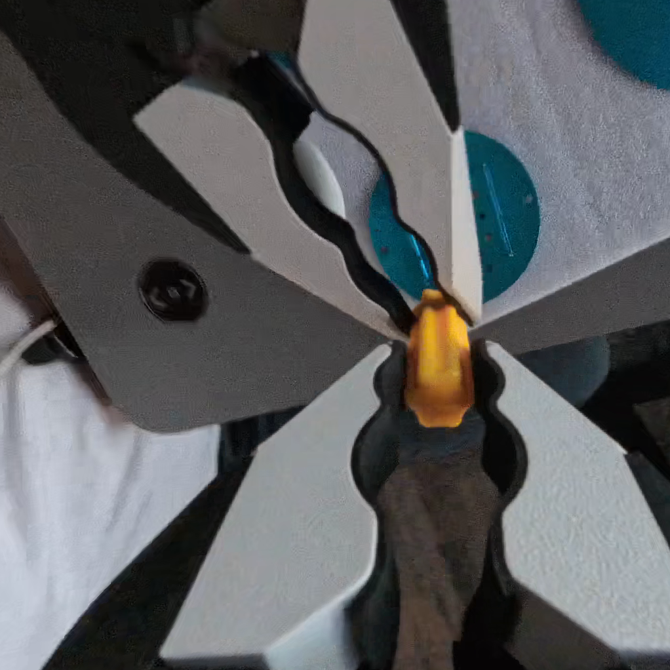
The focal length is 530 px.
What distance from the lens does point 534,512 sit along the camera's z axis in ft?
0.246

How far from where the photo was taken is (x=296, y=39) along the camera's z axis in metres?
0.147

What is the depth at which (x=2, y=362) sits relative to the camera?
11.96 inches

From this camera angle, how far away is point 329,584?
7.0 cm

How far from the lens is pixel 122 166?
155 mm

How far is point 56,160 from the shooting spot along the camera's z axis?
291mm

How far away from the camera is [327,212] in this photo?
0.549 feet

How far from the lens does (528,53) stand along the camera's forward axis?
22.5cm
